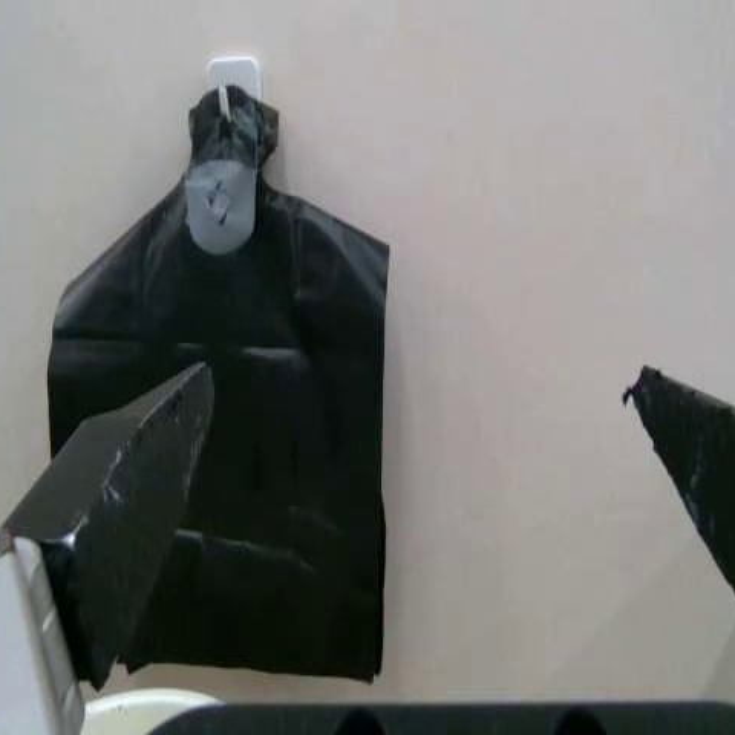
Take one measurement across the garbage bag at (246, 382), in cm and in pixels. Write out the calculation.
Real size ≈ 29.4 cm
Endpoints: (48, 380), (381, 384)
Size in pixels = √((381 - 48)² + (384 - 380)²) = 333 px
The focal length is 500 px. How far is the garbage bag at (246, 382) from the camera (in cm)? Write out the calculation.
Depth = focal length × real size / size in pixels = 500 × 29.4 / 333 = 44.1 cm
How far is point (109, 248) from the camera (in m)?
0.444
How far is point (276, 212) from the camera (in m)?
0.428
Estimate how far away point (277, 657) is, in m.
0.475
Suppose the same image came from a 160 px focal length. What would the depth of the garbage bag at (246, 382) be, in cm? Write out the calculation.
Depth = focal length × real size / size in pixels = 160 × 29.4 / 333 = 14.1 cm
